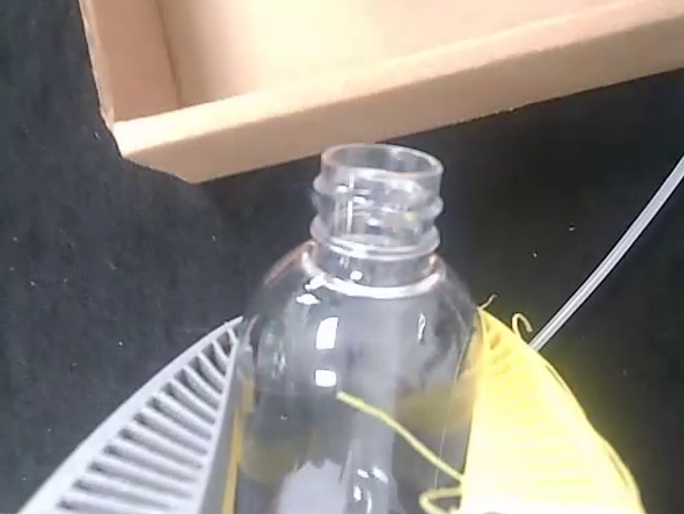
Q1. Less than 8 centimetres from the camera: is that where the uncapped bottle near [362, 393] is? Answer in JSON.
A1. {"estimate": false}

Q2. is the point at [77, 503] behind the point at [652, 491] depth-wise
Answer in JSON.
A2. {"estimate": false}

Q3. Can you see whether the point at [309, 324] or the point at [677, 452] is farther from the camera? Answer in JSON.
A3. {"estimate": "point at [677, 452]"}

